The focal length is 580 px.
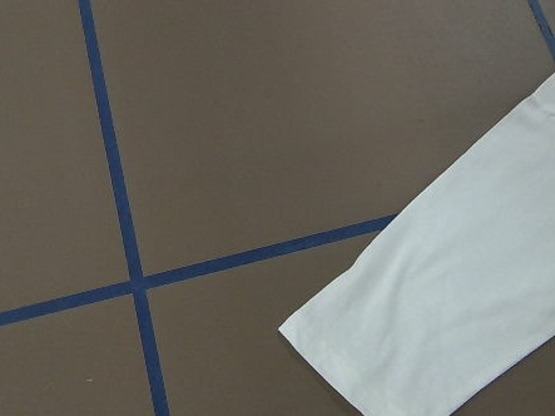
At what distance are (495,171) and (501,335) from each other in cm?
13.6

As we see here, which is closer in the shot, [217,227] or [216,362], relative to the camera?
[216,362]

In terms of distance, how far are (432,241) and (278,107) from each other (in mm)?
170

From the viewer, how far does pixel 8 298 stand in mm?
443

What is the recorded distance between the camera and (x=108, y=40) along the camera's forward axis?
20.18 inches

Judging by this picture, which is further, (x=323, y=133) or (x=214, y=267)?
(x=323, y=133)

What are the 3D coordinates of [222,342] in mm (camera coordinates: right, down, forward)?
(-41, 100, 436)

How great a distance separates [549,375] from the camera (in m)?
0.431

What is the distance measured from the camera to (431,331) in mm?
439

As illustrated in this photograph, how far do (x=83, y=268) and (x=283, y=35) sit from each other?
0.853ft

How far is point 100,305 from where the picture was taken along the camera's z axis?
443mm

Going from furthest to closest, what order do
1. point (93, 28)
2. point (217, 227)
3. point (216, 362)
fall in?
point (93, 28)
point (217, 227)
point (216, 362)

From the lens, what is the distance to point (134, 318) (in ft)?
1.444

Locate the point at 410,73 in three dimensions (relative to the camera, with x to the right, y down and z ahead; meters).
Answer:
(0.117, -0.119, 0.509)

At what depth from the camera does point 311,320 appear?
0.440m

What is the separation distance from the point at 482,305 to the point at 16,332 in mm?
351

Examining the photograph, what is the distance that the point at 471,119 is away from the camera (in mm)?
496

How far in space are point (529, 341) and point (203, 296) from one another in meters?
0.252

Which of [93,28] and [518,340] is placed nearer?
[518,340]

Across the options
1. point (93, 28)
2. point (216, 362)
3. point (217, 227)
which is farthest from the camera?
point (93, 28)

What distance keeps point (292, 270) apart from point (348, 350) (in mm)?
74

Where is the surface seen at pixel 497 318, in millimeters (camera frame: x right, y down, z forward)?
(170, 86, 442)

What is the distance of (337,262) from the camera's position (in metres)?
0.456
